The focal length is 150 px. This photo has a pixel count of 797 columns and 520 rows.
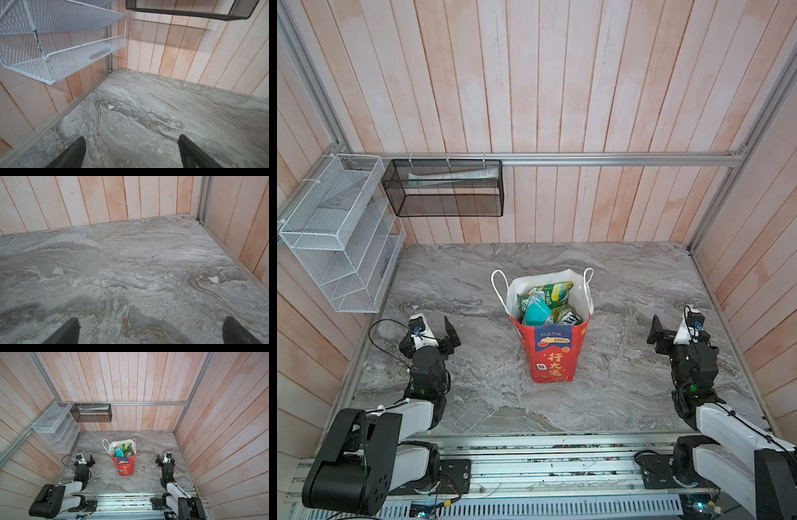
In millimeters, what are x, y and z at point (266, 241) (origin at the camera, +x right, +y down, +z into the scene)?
(303, -39, 307)

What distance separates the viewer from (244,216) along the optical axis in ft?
1.154

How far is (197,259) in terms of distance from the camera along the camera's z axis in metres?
0.352

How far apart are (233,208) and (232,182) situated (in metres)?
0.069

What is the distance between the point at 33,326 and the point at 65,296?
0.206 ft

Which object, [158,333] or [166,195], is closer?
[158,333]

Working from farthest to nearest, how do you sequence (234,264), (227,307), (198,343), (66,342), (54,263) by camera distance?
(54,263) → (234,264) → (227,307) → (198,343) → (66,342)

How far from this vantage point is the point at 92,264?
1.261 feet

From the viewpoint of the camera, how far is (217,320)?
246 millimetres

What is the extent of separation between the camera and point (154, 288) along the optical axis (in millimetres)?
308

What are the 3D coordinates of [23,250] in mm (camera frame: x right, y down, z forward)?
(-317, -29, 464)

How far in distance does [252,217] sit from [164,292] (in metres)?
0.284

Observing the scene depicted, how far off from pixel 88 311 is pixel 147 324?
0.110 m

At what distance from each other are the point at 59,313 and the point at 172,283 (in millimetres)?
219

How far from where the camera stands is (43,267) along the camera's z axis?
0.398 metres

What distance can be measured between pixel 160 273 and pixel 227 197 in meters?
0.307

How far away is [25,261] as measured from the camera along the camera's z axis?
1.394 ft

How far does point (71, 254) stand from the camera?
1.400 feet

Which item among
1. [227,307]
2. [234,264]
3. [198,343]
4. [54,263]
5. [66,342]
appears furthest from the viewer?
[54,263]

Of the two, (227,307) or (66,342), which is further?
(227,307)

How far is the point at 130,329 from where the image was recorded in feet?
0.847

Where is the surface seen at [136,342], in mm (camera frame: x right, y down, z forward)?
(5, 116, 243)
